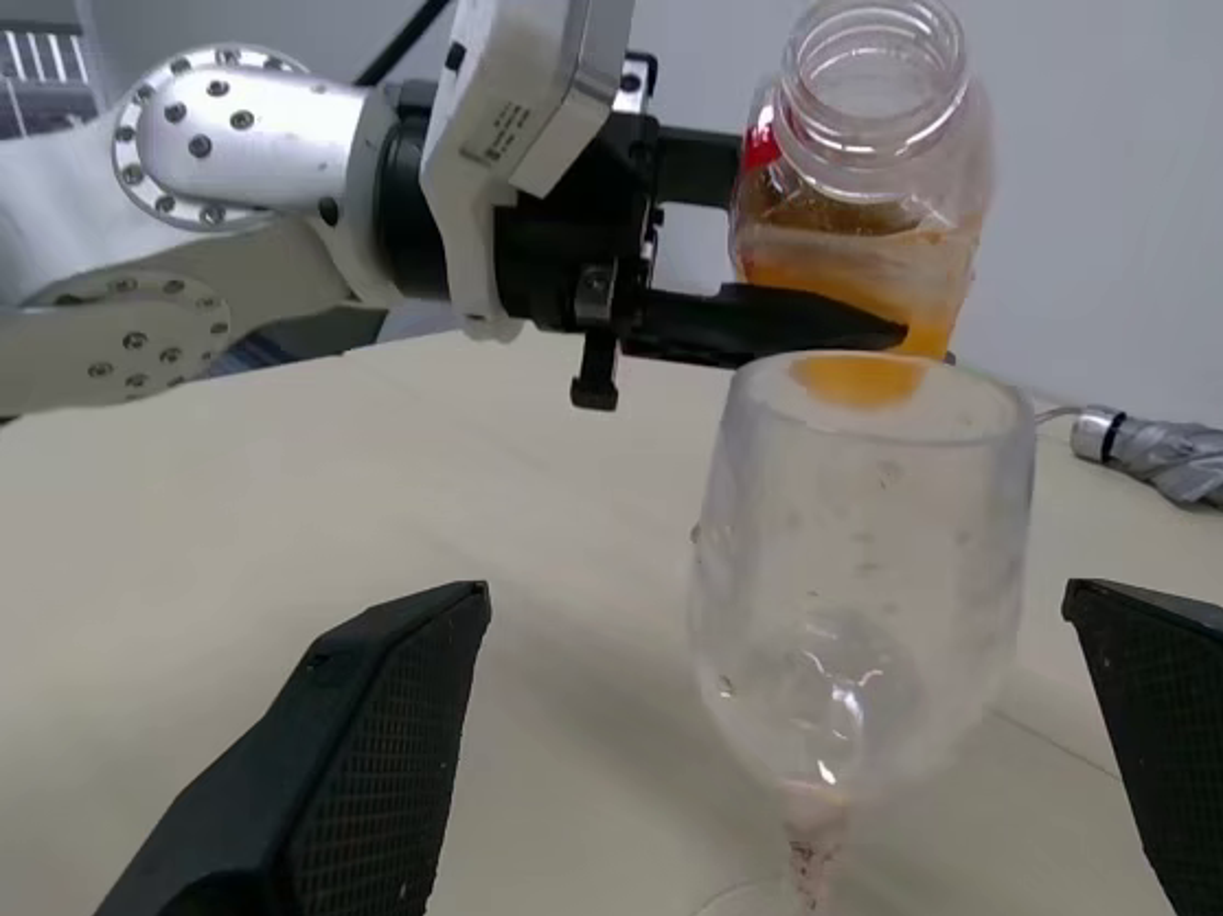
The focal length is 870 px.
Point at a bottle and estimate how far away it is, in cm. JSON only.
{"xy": [864, 187], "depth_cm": 19.1}
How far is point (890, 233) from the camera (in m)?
0.199
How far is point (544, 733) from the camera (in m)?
0.320
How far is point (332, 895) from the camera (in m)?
0.062
